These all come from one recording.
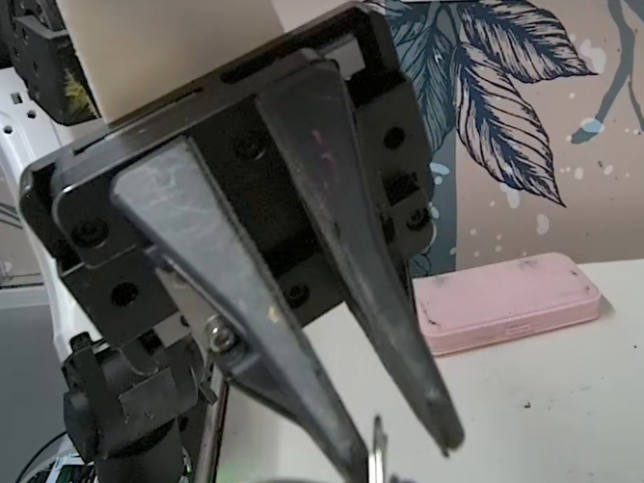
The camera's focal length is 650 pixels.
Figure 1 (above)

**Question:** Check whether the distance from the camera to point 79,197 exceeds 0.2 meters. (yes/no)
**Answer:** no

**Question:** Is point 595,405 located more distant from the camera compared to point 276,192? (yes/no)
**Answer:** yes

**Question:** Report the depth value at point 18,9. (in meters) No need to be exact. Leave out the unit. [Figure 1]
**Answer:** 0.32

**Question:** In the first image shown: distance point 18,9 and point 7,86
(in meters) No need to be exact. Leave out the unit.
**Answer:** 0.17

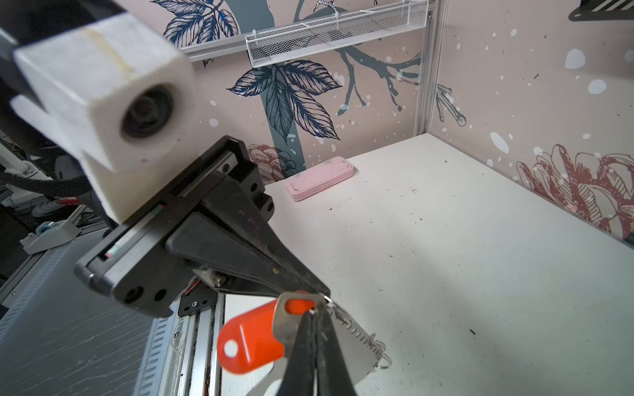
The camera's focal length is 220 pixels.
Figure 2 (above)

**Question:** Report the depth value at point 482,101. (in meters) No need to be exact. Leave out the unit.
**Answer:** 0.61

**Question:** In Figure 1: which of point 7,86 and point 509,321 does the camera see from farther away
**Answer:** point 509,321

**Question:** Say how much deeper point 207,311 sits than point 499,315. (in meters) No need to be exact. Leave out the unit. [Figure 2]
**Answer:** 0.09

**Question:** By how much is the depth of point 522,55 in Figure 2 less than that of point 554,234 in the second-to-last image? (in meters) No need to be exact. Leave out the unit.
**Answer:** 0.34

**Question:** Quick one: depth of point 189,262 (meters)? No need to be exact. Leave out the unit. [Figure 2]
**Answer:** 0.12

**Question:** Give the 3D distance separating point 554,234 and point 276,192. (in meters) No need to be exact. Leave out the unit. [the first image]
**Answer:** 0.73

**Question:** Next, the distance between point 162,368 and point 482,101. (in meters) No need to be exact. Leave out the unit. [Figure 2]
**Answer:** 0.90

